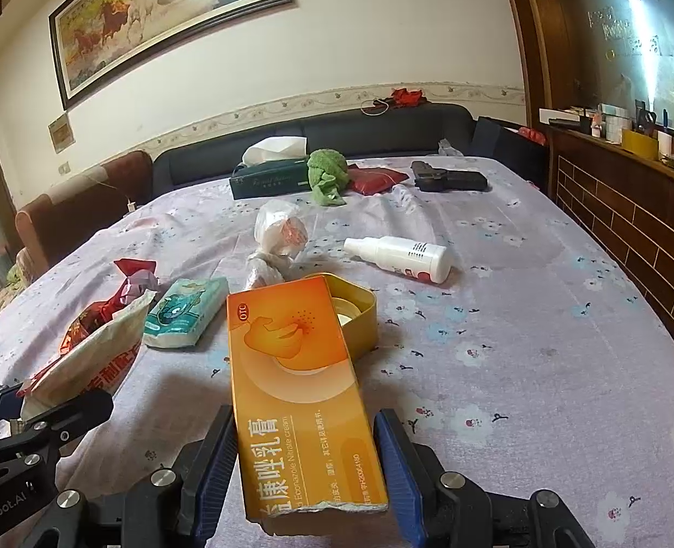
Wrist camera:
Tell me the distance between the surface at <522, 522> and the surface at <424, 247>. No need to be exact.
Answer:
The actual distance between the surface at <522, 522> and the surface at <424, 247> is close to 22 centimetres.
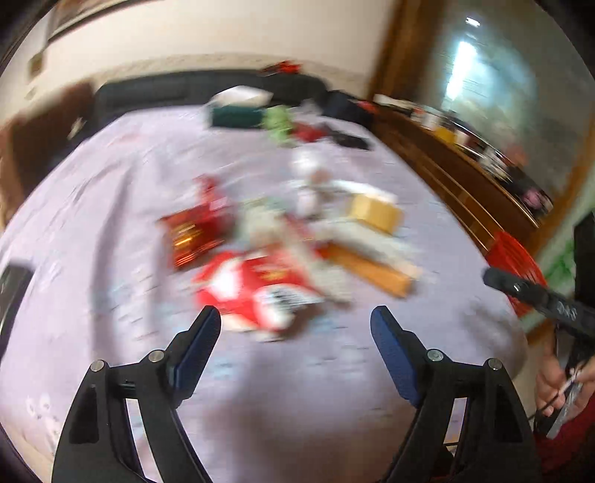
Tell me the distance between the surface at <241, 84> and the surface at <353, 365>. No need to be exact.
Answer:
The actual distance between the surface at <241, 84> and the surface at <353, 365> is close to 163 centimetres.
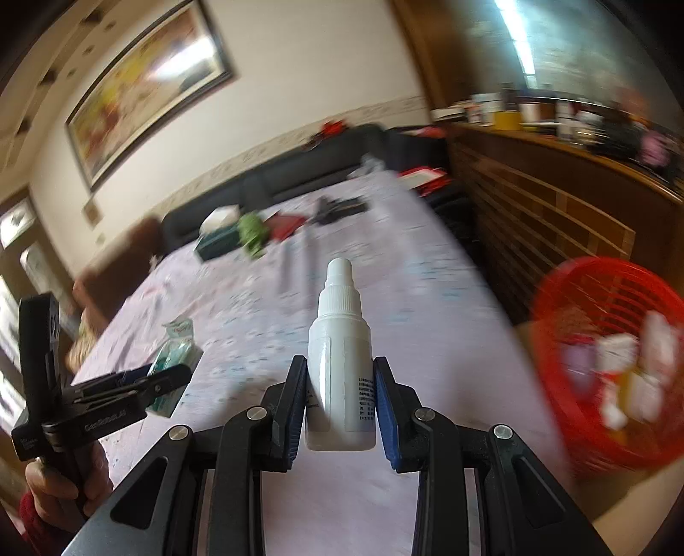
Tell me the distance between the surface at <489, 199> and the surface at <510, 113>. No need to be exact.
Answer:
The actual distance between the surface at <489, 199> and the surface at <510, 113> is close to 36 centimetres.
